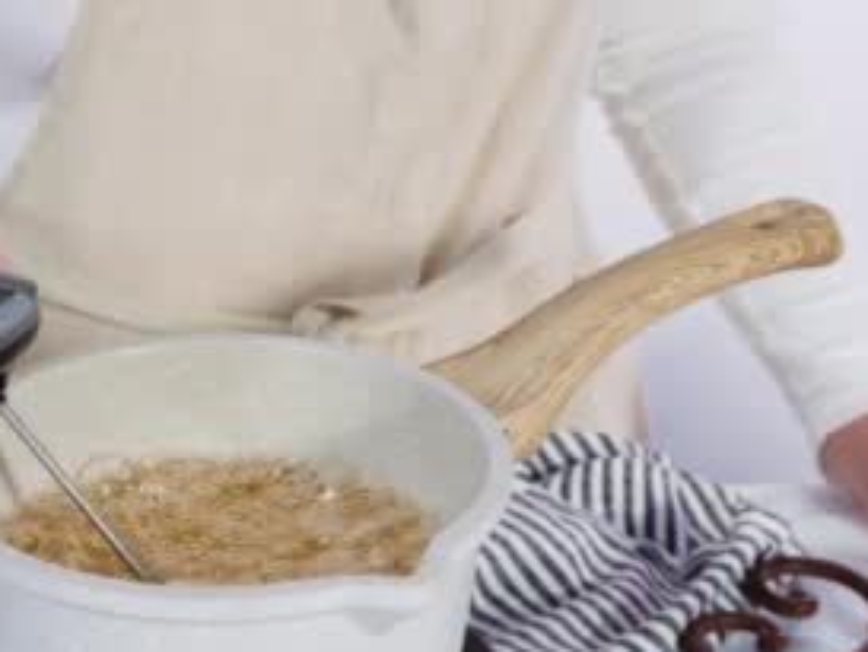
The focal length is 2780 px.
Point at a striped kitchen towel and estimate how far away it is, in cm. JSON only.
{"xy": [612, 564], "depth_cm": 93.8}
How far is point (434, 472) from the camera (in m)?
0.787
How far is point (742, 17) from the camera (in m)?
1.092
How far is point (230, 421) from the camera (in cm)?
83.0
